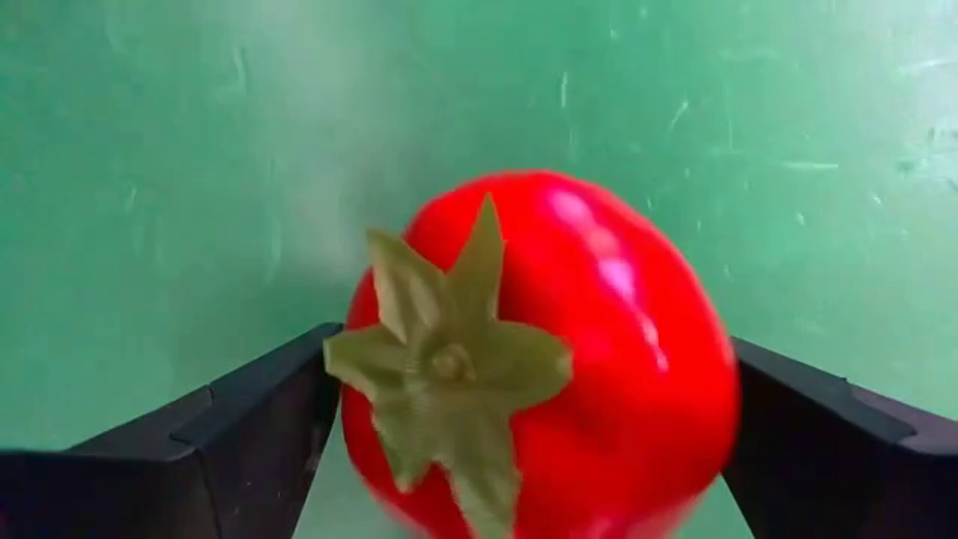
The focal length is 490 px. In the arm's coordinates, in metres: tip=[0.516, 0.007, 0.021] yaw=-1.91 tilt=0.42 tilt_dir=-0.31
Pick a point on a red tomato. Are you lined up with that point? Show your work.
Red tomato: pixel (554, 360)
Going straight down, the gripper lands at: (525, 352)
Gap right in the image ≈ 0.000 m
Gap up in the image ≈ 0.003 m
Image right, in the arm's axes = (cos(yaw), sin(yaw)) = (cos(-1.91), sin(-1.91)) = (-0.333, -0.943)
Image up, in the arm's axes = (-sin(yaw), cos(yaw)) = (0.943, -0.333)
Move = gap right * image right + gap up * image up = 0.000 * (-0.333, -0.943) + 0.003 * (0.943, -0.333) = (0.003, -0.001) m
Target = tip + move = (0.516, 0.007) + (0.003, -0.001) = (0.519, 0.006) m
Distance to move = sqrt(0.003^2 + (-0.001)^2) = 0.003 m
Lined up (within 0.02 m)? 0.003 < 0.02, so yes
